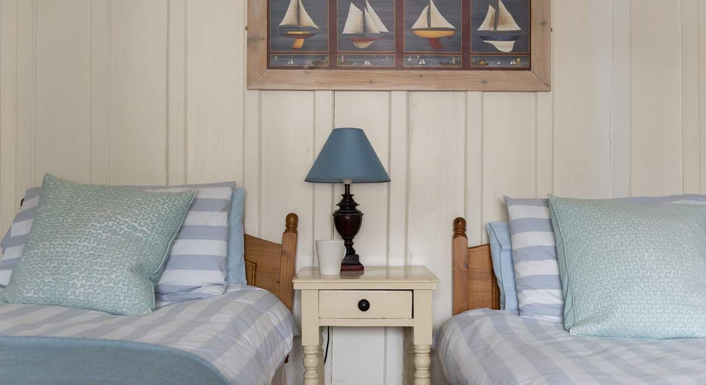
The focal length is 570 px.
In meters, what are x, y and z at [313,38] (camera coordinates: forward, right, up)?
(2.13, -0.15, 0.58)

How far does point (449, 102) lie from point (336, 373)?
1.10m

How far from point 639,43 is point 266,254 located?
161 centimetres

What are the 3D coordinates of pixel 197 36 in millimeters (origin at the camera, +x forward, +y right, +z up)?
(2152, -588, 590)

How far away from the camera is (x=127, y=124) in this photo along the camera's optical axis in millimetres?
2154

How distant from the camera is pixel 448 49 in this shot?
2.13 meters

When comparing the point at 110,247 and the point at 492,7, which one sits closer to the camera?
the point at 110,247

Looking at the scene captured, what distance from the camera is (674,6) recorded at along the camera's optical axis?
2.15m

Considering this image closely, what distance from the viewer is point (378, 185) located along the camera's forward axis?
2154 mm

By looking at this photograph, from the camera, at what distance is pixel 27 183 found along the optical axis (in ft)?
7.14

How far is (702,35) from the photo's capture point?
215cm

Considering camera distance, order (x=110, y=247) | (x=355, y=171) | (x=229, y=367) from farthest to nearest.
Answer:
1. (x=355, y=171)
2. (x=110, y=247)
3. (x=229, y=367)

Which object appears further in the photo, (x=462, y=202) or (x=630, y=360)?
(x=462, y=202)

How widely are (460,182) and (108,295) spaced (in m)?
1.27

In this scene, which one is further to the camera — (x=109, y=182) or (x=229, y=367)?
(x=109, y=182)

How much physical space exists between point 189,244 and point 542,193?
129cm

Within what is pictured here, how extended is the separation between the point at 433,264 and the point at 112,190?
44.9 inches

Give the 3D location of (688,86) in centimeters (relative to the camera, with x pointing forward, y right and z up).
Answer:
(215, 127, 40)

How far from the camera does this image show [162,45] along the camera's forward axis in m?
2.15

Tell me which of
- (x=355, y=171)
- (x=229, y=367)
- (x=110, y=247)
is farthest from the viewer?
(x=355, y=171)

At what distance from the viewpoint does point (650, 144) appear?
2.15 meters

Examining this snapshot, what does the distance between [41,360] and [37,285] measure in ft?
2.22

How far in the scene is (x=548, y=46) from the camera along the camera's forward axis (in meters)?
2.13
